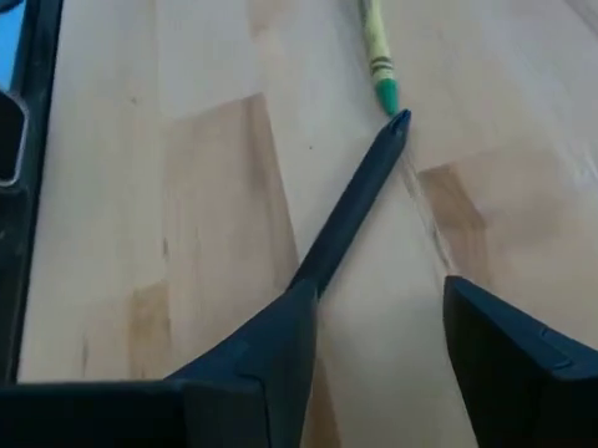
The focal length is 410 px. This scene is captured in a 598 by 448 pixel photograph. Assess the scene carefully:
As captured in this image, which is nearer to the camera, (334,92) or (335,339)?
(335,339)

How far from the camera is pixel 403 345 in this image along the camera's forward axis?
0.362 feet

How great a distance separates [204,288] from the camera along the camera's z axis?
5.30 inches

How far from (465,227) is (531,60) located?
0.072 metres

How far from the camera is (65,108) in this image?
19.2cm

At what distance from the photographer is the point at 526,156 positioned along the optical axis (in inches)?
4.89

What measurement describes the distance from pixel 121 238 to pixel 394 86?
112 millimetres

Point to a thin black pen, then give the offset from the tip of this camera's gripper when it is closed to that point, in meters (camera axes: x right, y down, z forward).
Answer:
(351, 212), offset (-0.004, -0.023, 0.020)

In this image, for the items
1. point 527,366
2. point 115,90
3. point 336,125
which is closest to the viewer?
point 527,366

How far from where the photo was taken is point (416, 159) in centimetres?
13.4

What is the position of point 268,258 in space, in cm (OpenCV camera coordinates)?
(-0.9, 1.1, 13.3)

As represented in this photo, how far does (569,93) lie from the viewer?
13.0 cm

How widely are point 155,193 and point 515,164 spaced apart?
12.7 centimetres

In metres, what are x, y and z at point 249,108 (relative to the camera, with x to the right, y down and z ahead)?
(-0.019, -0.046, 0.164)

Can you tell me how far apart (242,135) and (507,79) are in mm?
99

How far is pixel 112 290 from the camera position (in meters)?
0.143

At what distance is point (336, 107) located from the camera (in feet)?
0.501

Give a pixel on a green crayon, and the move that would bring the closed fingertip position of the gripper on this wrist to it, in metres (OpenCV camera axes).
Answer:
(376,56), offset (0.009, -0.083, 0.045)

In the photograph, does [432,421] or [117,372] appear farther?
[117,372]
